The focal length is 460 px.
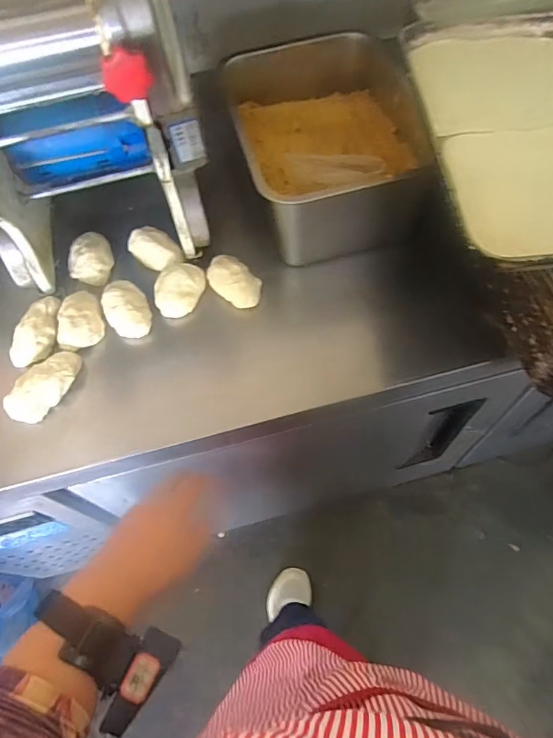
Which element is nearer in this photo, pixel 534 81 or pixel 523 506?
pixel 534 81

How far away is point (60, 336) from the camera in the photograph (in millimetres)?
637

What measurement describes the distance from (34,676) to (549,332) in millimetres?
560

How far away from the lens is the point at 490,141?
0.508 meters

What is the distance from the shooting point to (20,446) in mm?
742

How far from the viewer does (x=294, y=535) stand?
4.045 feet

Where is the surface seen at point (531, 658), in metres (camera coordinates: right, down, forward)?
(0.606, 0.688, 1.089)

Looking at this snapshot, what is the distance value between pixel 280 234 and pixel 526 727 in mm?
1183

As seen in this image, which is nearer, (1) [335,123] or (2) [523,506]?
(1) [335,123]

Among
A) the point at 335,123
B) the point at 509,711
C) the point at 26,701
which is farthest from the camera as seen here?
the point at 509,711

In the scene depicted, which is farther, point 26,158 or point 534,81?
point 26,158

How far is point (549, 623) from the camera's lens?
1133 mm

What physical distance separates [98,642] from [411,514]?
103.9 centimetres

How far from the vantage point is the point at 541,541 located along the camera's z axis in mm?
1203

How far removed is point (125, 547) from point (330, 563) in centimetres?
93.6

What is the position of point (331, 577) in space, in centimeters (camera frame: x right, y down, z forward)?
(14.3, 54.5, 119.6)

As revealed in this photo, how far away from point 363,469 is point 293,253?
55.8 cm

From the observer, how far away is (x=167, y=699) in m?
1.070

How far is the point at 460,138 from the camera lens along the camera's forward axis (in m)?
0.515

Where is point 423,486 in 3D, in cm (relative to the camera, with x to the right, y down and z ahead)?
(39.8, 31.8, 123.7)

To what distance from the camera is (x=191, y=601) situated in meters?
1.166

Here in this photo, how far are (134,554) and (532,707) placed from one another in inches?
44.49

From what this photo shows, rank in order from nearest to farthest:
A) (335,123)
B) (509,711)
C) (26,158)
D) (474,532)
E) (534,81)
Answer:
(534,81) → (26,158) → (335,123) → (509,711) → (474,532)
